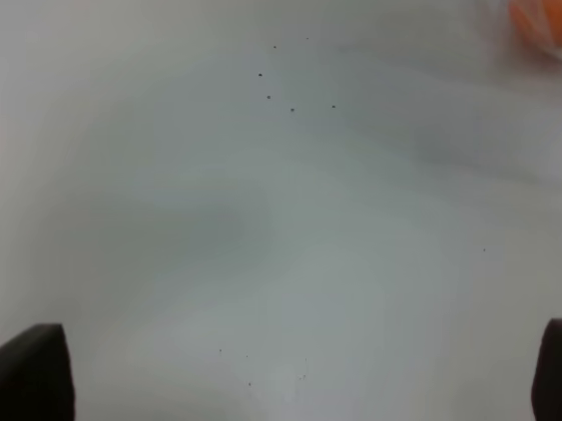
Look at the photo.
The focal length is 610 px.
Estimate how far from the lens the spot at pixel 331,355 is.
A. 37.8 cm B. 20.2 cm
A
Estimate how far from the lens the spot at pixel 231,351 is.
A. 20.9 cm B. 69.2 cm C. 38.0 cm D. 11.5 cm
C
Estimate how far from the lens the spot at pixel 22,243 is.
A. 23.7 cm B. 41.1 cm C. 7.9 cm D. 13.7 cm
B
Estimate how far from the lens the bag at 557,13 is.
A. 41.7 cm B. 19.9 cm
A
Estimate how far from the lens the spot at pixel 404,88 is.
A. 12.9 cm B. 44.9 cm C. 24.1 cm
B
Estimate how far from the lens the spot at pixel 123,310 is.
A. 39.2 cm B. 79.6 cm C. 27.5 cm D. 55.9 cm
A
